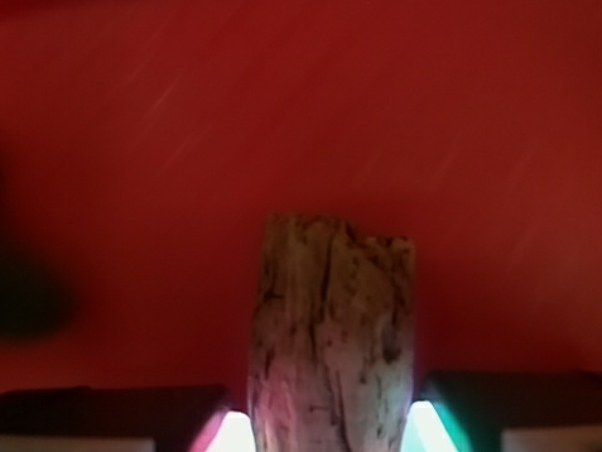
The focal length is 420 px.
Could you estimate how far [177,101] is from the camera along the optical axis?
0.327 ft

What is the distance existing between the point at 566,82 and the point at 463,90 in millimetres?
23

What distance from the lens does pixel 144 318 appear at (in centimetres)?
9.9

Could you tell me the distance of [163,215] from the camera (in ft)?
0.326

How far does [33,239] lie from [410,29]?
10.3 cm

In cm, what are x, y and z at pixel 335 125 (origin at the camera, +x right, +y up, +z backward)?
(0.8, 2.3, -9.5)

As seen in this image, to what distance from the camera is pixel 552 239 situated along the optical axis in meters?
0.088

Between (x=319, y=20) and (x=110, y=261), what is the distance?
0.245 feet

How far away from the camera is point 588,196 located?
88 millimetres

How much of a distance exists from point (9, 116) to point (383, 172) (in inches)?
3.72

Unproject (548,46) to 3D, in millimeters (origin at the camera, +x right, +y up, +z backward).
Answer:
(54, 40, -90)

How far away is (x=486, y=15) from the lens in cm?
9.1

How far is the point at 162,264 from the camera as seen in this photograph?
0.099m

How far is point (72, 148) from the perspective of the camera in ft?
0.337

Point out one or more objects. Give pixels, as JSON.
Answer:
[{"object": "wood chip", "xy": [331, 384]}]
